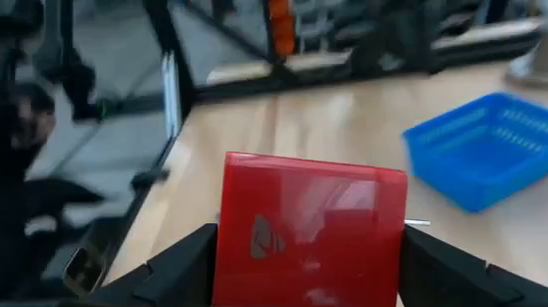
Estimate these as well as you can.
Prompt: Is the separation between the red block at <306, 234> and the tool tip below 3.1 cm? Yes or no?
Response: yes

